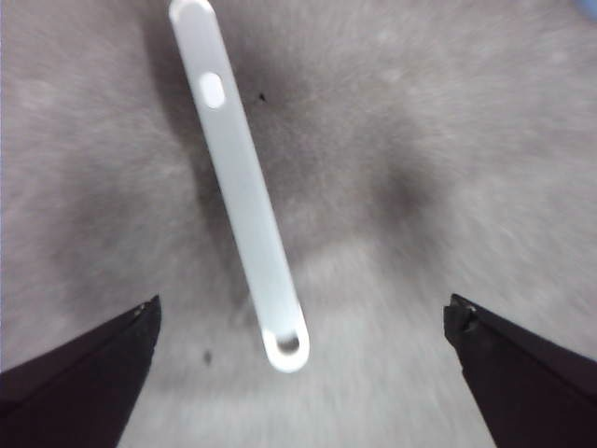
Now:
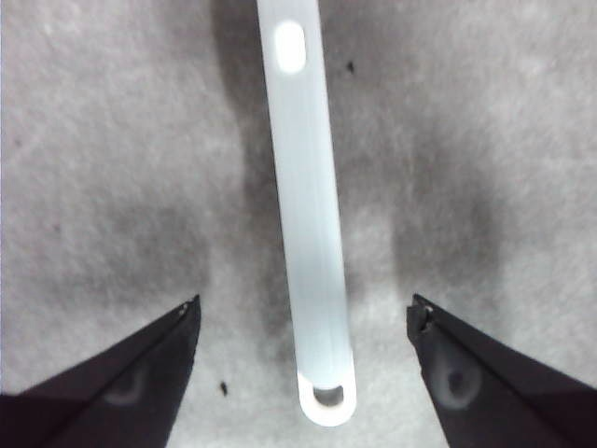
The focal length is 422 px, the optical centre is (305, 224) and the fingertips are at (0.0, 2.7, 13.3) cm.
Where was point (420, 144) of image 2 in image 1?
[323, 144]
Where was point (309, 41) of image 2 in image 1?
[225, 83]
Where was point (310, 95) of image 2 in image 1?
[232, 122]
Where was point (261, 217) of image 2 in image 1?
[215, 219]
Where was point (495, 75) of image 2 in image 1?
[366, 86]
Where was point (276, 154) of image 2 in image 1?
[216, 167]
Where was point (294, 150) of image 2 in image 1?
[228, 162]
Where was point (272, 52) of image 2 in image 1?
[201, 96]
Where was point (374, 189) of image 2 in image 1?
[296, 183]
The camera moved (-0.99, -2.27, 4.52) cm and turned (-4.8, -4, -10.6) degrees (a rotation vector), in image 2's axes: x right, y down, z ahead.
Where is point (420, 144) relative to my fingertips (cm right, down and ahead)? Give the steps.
In image 1: (323, 144)
Lens distortion: small
Without the rotation = (323, 144) rotated by (4.8, 4, 10.6) degrees = (371, 114)
Shift in x = 371 - 420 = -49 px
Pixels from centre = 371 - 305 = 66 px
Depth = (focal length * move right - pixels from centre * move ahead) / shift = (422 * (-0.99) - 66 * 4.52) / (-49) = (-417.78 - 298.32) / (-49) = -716.1 / (-49) = 14.6 cm
Right of the camera = (x - centre x) * depth / focal length = (420 - 305) * 14.6 / 422 = 4.0 cm
Down from the camera = (y - centre y) * depth / focal length = (144 - 224) * 14.6 / 422 = -2.8 cm
From the fingertips = (right, down, depth) - fingertips = (4.0, -2.8, 14.6) - (0.0, 2.7, 13.3) = (4.0, -5.5, 1.3) cm
Is that point where the fingertips would close? no
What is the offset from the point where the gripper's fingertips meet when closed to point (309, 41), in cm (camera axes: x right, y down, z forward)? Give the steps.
In image 1: (225, 83)
Lens distortion: small
Without the rotation = (225, 83) rotated by (4.8, 4, 10.6) degrees = (284, 34)
Shift in x = 284 - 309 = -25 px
Pixels from centre = 284 - 305 = -21 px
Depth = (focal length * move right - pixels from centre * move ahead) / shift = (422 * (-0.99) - (-21) * 4.52) / (-25) = (-417.78 - (-94.92)) / (-25) = -322.86 / (-25) = 12.9 cm
Right of the camera = (x - centre x) * depth / focal length = (309 - 305) * 12.9 / 422 = 0.1 cm
Down from the camera = (y - centre y) * depth / focal length = (41 - 224) * 12.9 / 422 = -5.6 cm
From the fingertips = (right, down, depth) - fingertips = (0.1, -5.6, 12.9) - (0.0, 2.7, 13.3) = (0.1, -8.3, -0.4) cm
Is that point where the fingertips would close? no
